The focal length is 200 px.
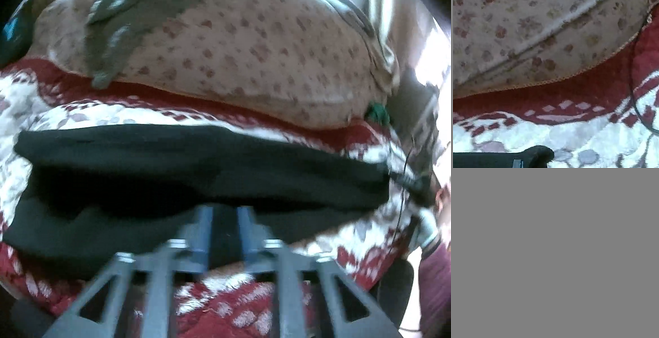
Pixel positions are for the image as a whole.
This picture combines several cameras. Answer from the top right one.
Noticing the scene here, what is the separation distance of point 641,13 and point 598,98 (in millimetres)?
180

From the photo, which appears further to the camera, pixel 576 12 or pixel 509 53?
pixel 509 53

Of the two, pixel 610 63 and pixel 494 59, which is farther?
pixel 494 59

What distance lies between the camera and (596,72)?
358mm

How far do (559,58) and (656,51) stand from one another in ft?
0.632

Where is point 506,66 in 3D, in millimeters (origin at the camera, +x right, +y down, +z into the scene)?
(-105, -39, 415)

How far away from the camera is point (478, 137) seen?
295 mm

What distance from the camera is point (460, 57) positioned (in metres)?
0.448

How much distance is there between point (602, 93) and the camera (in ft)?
1.053

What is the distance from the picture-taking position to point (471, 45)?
438 mm

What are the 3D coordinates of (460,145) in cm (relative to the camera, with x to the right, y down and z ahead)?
(-15.7, 9.9, 28.5)

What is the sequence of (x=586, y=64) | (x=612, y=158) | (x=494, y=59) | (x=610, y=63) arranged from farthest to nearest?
(x=494, y=59)
(x=586, y=64)
(x=610, y=63)
(x=612, y=158)

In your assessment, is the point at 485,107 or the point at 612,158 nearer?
the point at 612,158

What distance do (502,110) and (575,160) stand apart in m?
0.192

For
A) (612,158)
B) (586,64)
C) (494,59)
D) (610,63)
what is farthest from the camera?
(494,59)

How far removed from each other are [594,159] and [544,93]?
192 mm

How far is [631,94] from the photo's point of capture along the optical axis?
27.6 centimetres

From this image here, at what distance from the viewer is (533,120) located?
12.05 inches

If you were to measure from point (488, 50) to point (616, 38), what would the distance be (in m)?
0.274

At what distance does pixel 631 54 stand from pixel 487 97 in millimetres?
314

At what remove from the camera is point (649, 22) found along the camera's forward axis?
296 mm

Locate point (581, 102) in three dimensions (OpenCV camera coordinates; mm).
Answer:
(43, 30, 325)

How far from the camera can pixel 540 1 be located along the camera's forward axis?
392 mm
